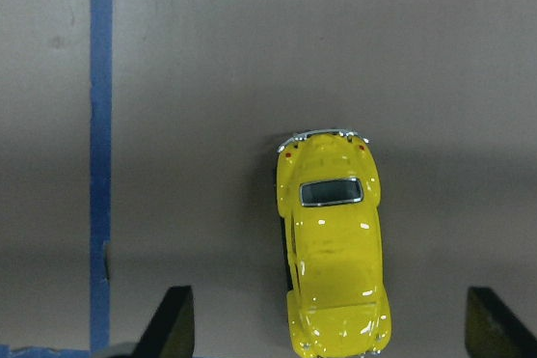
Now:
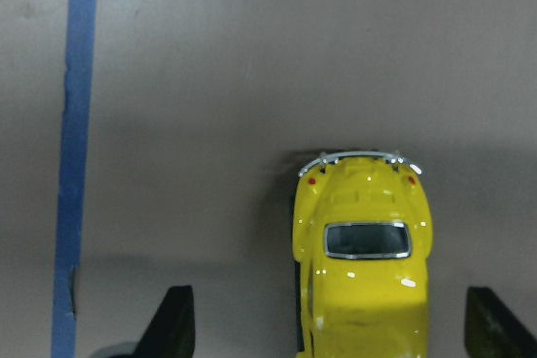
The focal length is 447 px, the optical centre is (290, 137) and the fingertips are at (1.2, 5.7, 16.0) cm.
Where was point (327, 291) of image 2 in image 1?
[304, 231]
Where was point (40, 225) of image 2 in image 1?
[77, 210]
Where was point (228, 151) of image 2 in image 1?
[222, 139]
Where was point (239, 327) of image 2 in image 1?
[241, 278]
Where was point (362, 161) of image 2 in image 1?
[324, 137]
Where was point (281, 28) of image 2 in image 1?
[255, 42]
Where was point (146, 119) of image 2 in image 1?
[156, 119]
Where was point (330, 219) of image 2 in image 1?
[303, 180]
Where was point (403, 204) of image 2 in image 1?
[356, 164]
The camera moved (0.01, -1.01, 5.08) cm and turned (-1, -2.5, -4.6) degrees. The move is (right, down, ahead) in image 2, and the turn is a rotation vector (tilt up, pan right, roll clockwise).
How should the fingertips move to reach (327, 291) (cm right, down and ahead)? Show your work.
Same point in image 1: (304, 231)
Lens distortion: small
Without the rotation = (304, 231) rotated by (1, 2.5, 4.6) degrees = (316, 225)
Parallax in y = 225 - 291 = -66 px
Pixels from centre = 225 - 137 = 88 px
Depth = (focal length * move down - pixels from centre * move ahead) / parallax = (447 * (-1.01) - 88 * 5.08) / (-66) = (-451.47 - 447.04) / (-66) = -898.51 / (-66) = 13.6 cm
Right of the camera = (x - centre x) * depth / focal length = (327 - 290) * 13.6 / 447 = 1.1 cm
Down from the camera = (y - centre y) * depth / focal length = (291 - 137) * 13.6 / 447 = 4.7 cm
From the fingertips = (right, down, depth) - fingertips = (1.1, 4.7, 13.6) - (1.2, 5.7, 16.0) = (-0.1, -1.0, -2.4) cm
Would closing now pinch that exact spot? maybe
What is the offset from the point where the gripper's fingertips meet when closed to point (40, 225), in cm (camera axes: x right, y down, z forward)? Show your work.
Same point in image 1: (77, 210)
Lens distortion: small
Without the rotation = (77, 210) rotated by (1, 2.5, 4.6) degrees = (96, 185)
Parallax in x = 96 - 40 = 56 px
Pixels from centre = 96 - 290 = -194 px
Depth = (focal length * move right - pixels from centre * move ahead) / parallax = (447 * 0.01 - (-194) * 5.08) / 56 = (4.47 - (-985.52)) / 56 = 989.99 / 56 = 17.7 cm
Right of the camera = (x - centre x) * depth / focal length = (40 - 290) * 17.7 / 447 = -9.9 cm
Down from the camera = (y - centre y) * depth / focal length = (225 - 137) * 17.7 / 447 = 3.5 cm
From the fingertips = (right, down, depth) - fingertips = (-9.9, 3.5, 17.7) - (1.2, 5.7, 16.0) = (-11.1, -2.2, 1.7) cm
Would closing now pinch that exact spot? no
